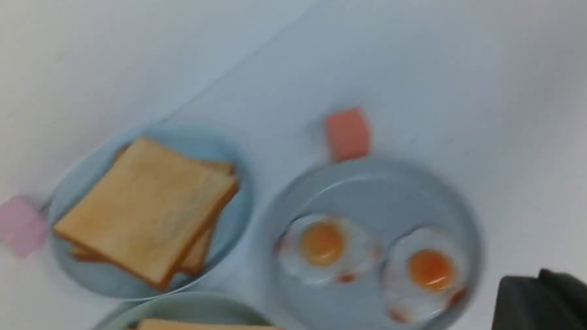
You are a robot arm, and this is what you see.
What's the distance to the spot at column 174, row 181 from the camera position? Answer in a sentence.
The depth of the spot at column 174, row 181 is 21.3 in.
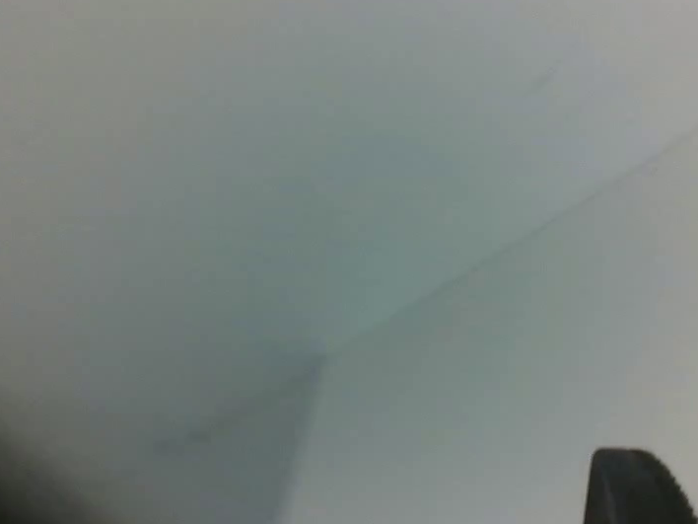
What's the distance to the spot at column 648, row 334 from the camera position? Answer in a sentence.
The depth of the spot at column 648, row 334 is 17.6 in.
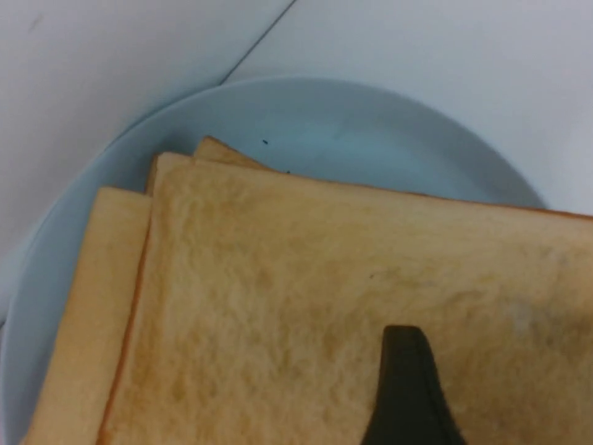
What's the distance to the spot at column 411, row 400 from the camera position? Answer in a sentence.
The depth of the spot at column 411, row 400 is 3.3 in.
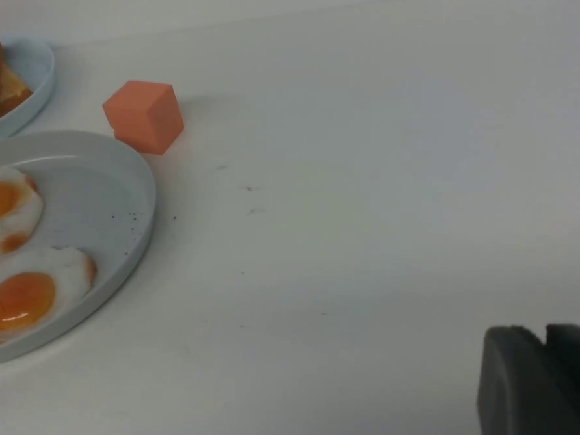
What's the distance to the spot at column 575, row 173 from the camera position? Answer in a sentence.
The depth of the spot at column 575, row 173 is 13.4 in.
